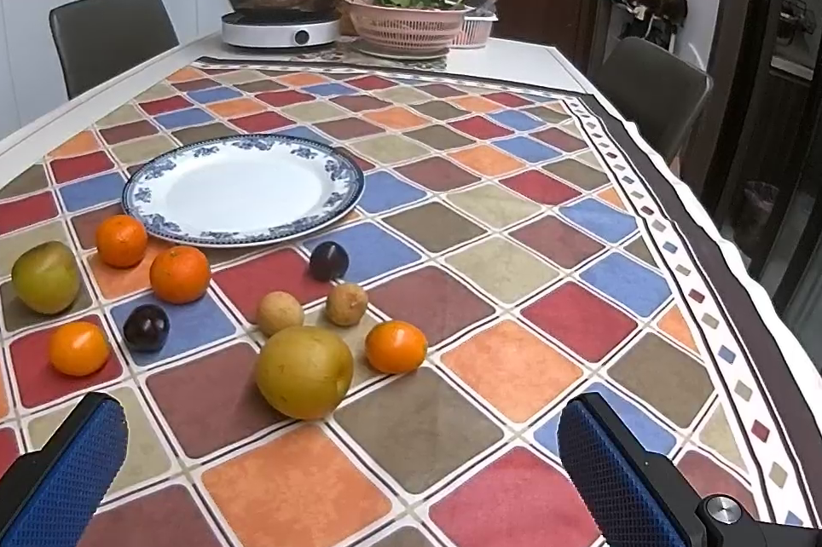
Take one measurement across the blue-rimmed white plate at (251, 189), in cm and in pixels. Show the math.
Physical size ~ 21.3 cm
Opposite edges: (123, 200), (363, 181)
Size in pixels = sqrt((363 - 123)**2 + (200 - 181)**2) = 241 px
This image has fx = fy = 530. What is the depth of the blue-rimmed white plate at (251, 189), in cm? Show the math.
Depth = focal length * physical size / size in pixels = 530 * 21.3 / 241 = 46.8 cm
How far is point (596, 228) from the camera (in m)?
0.441
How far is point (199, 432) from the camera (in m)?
0.251
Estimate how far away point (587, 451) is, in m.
0.093
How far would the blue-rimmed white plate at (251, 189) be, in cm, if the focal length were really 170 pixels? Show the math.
Depth = focal length * physical size / size in pixels = 170 * 21.3 / 241 = 15.0 cm
